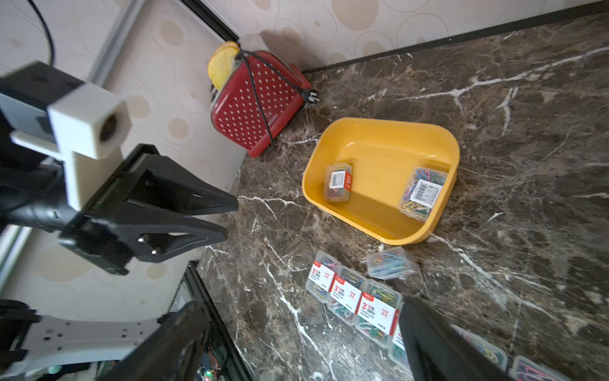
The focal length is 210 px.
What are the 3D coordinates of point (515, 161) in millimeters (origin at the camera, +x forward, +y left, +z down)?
(271, -270, -33)

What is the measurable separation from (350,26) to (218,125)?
0.403 meters

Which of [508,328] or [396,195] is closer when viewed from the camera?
[508,328]

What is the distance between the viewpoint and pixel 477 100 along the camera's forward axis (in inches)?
12.67

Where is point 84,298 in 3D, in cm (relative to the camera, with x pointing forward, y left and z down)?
(63.0, 64.9, 30.3)

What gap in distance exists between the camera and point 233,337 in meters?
0.517

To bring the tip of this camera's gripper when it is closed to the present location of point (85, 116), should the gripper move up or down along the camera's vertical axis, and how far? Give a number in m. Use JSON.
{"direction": "up", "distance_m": 0.089}

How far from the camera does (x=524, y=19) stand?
1.084 feet

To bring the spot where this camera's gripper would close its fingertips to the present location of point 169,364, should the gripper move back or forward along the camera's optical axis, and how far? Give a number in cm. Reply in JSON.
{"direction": "back", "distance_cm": 2.2}

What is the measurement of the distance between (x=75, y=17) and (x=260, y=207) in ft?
1.984

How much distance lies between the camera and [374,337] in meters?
0.296

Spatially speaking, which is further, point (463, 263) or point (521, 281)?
point (463, 263)

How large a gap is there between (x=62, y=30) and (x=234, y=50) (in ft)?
1.278

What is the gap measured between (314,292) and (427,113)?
35.2cm

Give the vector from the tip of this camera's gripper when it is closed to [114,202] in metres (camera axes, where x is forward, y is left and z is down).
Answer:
(0.069, 0.147, -0.041)

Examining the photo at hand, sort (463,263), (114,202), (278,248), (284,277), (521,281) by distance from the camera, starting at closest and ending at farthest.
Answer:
(114,202) < (521,281) < (463,263) < (284,277) < (278,248)

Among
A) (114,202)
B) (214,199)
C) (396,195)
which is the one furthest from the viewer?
(396,195)

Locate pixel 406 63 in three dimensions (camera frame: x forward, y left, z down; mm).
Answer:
(430, -207, -237)

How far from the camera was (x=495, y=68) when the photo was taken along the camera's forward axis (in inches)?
12.57

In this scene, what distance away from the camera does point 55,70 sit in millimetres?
122

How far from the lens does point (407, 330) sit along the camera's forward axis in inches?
3.53

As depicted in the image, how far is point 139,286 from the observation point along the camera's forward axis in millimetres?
714

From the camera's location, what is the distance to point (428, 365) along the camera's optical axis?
0.079m

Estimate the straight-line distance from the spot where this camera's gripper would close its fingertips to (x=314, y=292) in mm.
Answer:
310

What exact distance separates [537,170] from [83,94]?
430mm

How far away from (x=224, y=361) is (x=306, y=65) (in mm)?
796

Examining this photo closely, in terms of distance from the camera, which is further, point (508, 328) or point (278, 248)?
point (278, 248)
